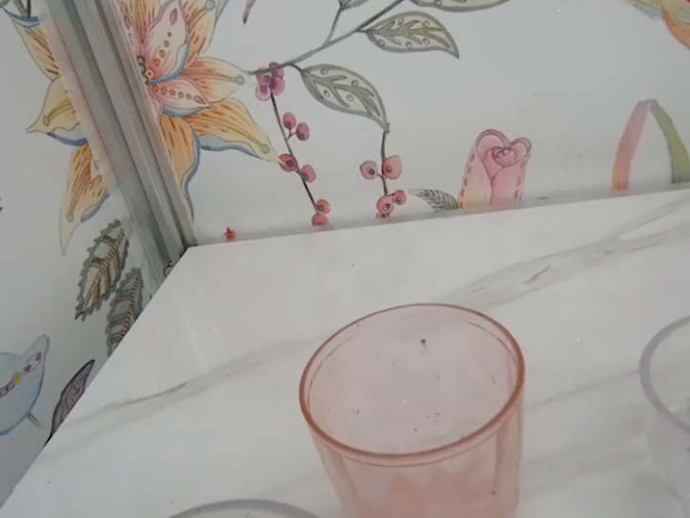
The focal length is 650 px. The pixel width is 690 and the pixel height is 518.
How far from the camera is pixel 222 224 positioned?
1.870 ft

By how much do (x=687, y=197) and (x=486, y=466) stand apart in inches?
11.86

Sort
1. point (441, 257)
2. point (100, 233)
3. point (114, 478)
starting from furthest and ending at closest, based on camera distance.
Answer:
point (100, 233), point (441, 257), point (114, 478)

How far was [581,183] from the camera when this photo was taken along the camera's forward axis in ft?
1.629

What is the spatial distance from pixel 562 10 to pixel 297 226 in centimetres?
24.9

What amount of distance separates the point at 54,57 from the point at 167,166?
0.116 meters

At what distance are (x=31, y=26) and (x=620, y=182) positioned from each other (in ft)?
1.423

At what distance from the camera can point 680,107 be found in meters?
0.462

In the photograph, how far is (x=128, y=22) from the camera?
0.500 meters

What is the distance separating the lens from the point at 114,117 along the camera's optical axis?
1.672 feet

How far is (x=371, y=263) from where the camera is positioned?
0.441 meters

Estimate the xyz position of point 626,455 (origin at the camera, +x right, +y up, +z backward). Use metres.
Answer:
(0.113, -0.075, -0.268)

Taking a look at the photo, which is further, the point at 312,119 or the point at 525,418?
the point at 312,119

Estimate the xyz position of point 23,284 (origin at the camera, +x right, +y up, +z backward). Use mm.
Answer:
(-217, -16, -422)

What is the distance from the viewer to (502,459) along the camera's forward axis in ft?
0.653

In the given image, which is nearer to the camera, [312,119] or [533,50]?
[533,50]

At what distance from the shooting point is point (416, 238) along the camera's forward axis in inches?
18.03
